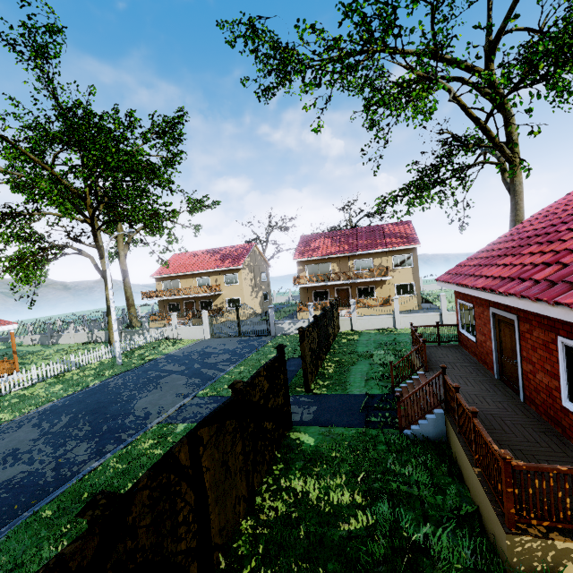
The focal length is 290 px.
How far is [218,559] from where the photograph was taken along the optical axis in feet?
15.5

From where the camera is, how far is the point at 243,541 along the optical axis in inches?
203

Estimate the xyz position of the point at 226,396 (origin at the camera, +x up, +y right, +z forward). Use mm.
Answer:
(-4615, -2505, 12055)

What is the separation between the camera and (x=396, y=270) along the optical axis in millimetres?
30531

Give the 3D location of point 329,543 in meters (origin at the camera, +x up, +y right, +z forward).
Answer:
(-4.32, 0.71, 4.81)

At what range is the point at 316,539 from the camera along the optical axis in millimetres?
4914

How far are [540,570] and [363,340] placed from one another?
1467cm

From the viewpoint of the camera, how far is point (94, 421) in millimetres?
11148

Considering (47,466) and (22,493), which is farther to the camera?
(47,466)

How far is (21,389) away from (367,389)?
1838 centimetres

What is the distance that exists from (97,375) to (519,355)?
20.3 metres

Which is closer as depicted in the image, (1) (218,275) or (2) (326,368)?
(2) (326,368)

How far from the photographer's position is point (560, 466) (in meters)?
3.82

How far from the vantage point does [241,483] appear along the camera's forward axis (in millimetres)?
5656

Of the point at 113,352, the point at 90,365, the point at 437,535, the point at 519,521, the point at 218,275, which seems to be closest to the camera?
the point at 519,521

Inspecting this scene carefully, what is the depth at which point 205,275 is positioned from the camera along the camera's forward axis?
37.1 m

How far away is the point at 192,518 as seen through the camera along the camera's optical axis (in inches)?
165

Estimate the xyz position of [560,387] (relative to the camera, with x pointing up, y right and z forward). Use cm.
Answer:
(-204, 557, 581)

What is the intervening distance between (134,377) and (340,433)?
43.0 ft

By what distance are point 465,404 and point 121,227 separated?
4228 cm

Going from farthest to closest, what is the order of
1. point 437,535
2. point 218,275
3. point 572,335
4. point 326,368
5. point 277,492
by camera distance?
point 218,275 → point 326,368 → point 277,492 → point 572,335 → point 437,535

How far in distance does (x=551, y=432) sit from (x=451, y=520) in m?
3.04

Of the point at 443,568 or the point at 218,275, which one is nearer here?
the point at 443,568
